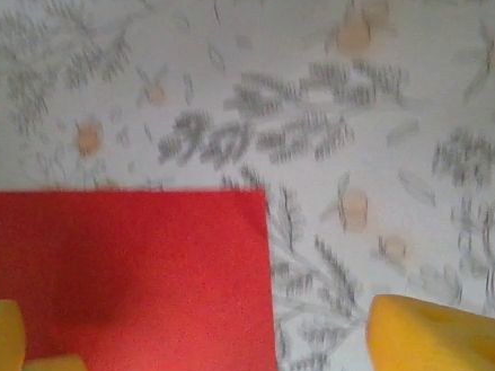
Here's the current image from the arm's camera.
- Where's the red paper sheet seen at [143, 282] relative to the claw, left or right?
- I'm going with left.
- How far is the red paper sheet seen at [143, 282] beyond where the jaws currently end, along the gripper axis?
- 9.7 centimeters forward.
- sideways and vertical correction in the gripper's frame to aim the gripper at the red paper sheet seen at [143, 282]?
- It's 2.3 centimeters left and 7.6 centimeters down.
